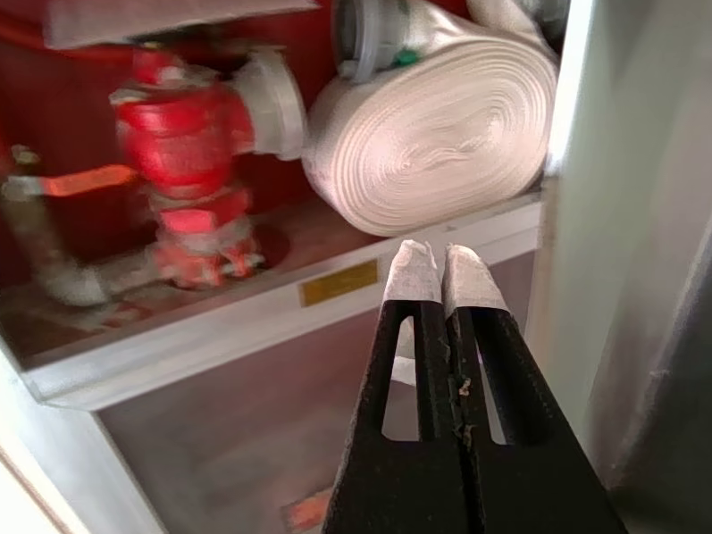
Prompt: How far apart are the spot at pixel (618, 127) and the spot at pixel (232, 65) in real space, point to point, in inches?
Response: 15.1

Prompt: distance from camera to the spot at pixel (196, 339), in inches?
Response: 23.7

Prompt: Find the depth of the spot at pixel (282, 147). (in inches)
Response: 23.0

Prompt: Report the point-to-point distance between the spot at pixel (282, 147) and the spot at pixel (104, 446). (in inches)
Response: 14.6

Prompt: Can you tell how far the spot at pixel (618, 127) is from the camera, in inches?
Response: 22.0

